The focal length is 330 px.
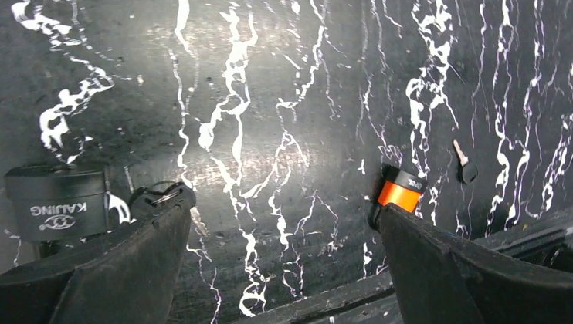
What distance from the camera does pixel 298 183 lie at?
0.317 meters

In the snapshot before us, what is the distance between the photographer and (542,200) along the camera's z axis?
1.570 ft

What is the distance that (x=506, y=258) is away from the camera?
81mm

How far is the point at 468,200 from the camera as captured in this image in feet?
1.361

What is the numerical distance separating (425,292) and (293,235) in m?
0.233

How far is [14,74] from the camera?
0.219 metres

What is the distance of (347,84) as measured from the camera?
1.036 ft

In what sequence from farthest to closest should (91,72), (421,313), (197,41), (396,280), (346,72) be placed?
1. (346,72)
2. (197,41)
3. (91,72)
4. (396,280)
5. (421,313)

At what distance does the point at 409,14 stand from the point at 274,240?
0.257m

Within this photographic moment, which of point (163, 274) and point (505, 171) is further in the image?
point (505, 171)

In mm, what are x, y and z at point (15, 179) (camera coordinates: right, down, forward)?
(-171, 11, 210)

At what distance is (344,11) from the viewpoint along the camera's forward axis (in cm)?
30.0

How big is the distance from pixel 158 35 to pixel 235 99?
2.87 inches

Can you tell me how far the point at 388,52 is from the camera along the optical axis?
32.6 cm

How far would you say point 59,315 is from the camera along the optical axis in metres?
0.064

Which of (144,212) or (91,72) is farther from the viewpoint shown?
(144,212)

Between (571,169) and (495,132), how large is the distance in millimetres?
193

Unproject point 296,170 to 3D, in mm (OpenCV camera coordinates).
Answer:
(10, 8, 313)

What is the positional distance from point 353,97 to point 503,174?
0.848 ft

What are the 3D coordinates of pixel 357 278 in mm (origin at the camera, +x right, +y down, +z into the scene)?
(79, 130, 369)

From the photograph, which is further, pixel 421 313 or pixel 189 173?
pixel 189 173

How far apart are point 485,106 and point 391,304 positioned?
0.867 feet

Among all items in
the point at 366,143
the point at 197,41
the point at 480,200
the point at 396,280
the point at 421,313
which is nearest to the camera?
the point at 421,313
